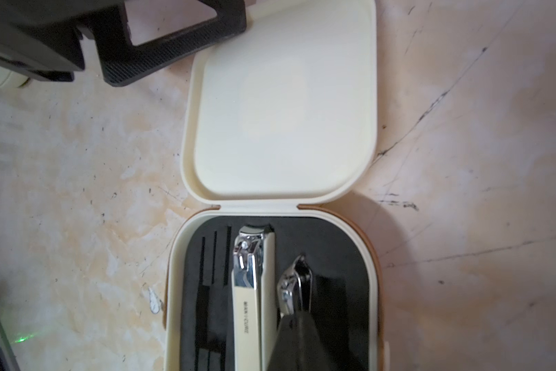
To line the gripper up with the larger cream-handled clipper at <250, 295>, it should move 1.9 cm left and 0.9 cm up.
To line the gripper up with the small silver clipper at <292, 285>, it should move 0.1 cm left and 1.6 cm up.
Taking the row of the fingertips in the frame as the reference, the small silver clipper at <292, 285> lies above it.
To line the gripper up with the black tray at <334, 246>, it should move 1.7 cm right and 2.9 cm up.
